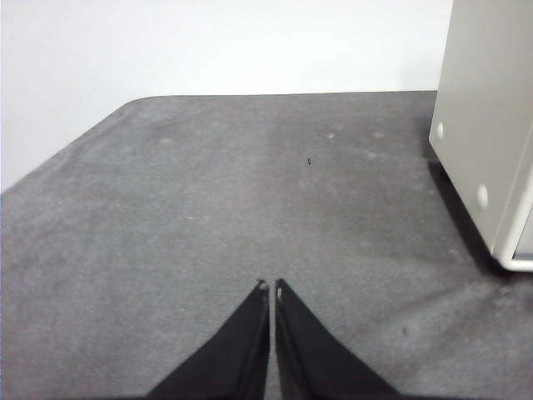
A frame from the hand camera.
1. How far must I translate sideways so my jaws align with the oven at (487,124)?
Should be 15.5 centimeters to the right.
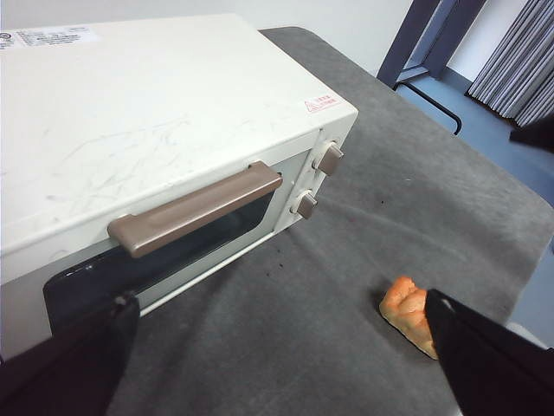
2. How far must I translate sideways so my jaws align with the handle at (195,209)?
Should be 6.2 centimeters to the left.
